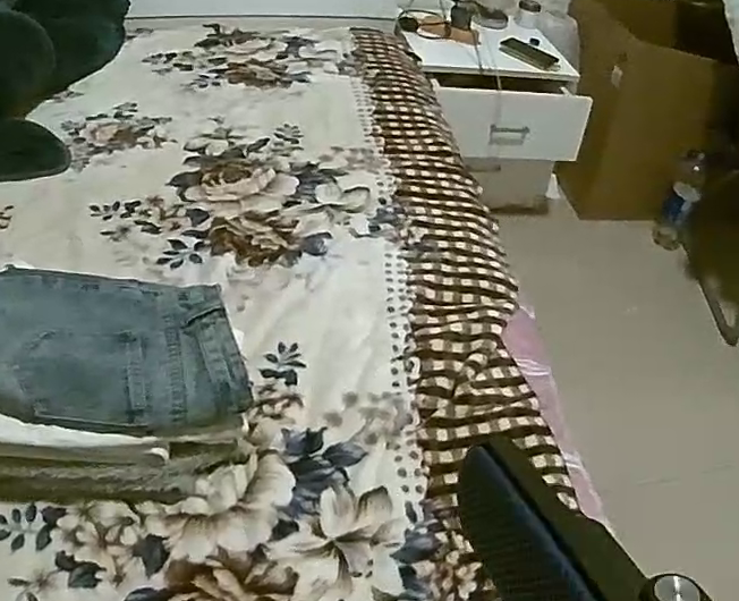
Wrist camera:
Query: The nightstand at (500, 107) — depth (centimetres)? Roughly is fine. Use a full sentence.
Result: The nightstand at (500, 107) lies at roughly 174 centimetres from the camera.
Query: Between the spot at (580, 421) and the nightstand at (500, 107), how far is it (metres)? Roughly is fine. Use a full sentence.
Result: The estimated distance from the spot at (580, 421) to the nightstand at (500, 107) is 0.80 metres.
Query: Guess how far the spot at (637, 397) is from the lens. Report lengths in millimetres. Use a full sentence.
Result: The z-distance from the camera to the spot at (637, 397) is 1664 millimetres.
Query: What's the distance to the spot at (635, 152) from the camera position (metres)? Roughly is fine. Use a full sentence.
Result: Measured from the camera, the spot at (635, 152) is 1.96 metres away.
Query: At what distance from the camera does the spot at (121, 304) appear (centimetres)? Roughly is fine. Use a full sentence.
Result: From the viewpoint of this photo, the spot at (121, 304) is 76 centimetres away.
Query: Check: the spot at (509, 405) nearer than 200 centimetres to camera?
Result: yes
